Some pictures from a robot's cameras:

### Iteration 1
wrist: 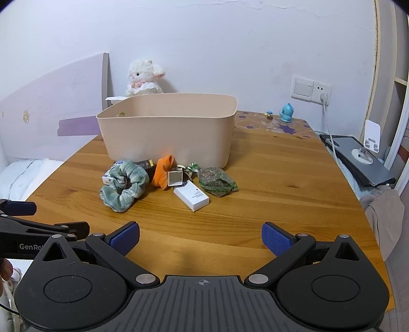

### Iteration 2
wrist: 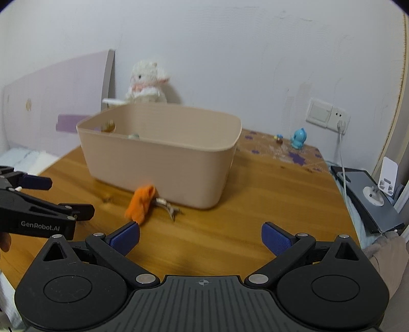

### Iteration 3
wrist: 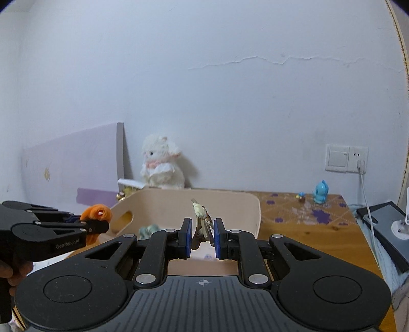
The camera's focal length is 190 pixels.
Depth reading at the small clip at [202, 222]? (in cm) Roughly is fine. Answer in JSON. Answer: {"estimate_cm": 14}
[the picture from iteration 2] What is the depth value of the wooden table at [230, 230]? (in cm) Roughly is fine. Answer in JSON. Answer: {"estimate_cm": 29}
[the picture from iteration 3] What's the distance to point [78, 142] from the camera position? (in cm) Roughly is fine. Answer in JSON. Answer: {"estimate_cm": 83}
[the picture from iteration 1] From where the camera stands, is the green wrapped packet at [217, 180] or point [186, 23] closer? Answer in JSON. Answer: {"estimate": "green wrapped packet at [217, 180]"}
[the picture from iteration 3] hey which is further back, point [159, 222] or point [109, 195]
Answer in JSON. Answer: {"estimate": "point [109, 195]"}
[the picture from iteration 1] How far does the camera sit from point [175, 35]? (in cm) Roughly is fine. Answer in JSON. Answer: {"estimate_cm": 60}
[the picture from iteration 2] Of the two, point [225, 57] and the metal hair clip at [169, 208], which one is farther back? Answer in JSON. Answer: {"estimate": "point [225, 57]"}
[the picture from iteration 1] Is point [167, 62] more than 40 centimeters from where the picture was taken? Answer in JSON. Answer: {"estimate": true}
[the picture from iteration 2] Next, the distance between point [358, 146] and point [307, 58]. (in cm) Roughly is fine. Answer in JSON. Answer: {"estimate_cm": 40}
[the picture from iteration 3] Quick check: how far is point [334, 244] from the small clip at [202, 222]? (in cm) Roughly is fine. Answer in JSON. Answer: {"estimate_cm": 40}
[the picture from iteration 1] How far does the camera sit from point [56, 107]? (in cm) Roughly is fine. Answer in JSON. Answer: {"estimate_cm": 76}
